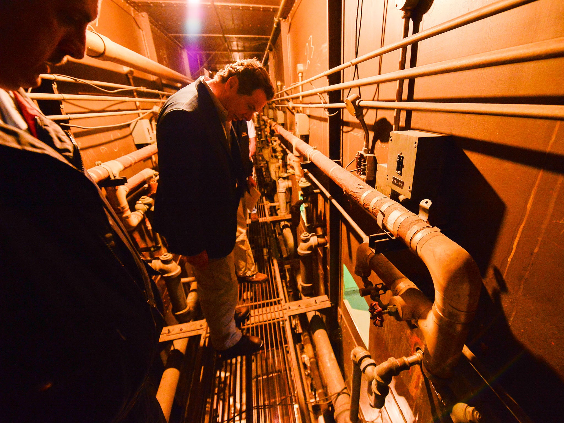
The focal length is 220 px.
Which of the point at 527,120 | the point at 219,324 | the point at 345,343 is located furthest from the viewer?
the point at 345,343

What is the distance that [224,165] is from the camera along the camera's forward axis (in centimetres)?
166

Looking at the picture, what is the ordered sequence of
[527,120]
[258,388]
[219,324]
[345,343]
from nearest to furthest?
[527,120] → [219,324] → [258,388] → [345,343]

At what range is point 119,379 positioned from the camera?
0.75 m

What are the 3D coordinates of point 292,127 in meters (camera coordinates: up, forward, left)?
(1.81, 4.83, -0.23)

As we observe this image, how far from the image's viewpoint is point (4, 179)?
0.56 metres

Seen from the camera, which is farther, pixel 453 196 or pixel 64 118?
pixel 64 118

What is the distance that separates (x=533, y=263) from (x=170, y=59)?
8.13 metres

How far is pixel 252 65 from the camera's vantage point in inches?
62.9

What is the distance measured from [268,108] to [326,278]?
6.10m

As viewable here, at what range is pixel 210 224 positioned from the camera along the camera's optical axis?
1732 mm

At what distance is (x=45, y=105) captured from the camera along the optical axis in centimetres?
211

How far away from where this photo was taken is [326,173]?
6.34 ft

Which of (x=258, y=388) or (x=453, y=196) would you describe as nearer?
(x=453, y=196)

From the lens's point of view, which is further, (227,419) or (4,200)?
(227,419)

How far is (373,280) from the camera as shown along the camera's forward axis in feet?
6.35

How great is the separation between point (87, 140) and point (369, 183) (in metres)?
3.18

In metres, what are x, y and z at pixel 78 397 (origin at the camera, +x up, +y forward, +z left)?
(-0.55, 0.67, 0.61)

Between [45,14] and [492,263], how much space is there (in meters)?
1.62

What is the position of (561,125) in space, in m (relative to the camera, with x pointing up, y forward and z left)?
(0.23, 0.60, -0.75)

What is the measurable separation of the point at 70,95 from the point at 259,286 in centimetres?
313

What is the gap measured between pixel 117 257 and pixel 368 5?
2.05 meters

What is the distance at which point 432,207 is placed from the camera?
3.38 ft
